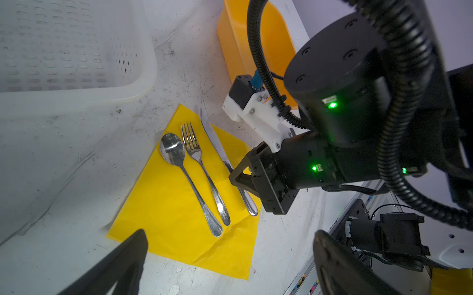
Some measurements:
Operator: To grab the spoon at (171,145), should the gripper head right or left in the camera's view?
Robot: left
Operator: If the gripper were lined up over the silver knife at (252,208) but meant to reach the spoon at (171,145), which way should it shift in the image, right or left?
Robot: left
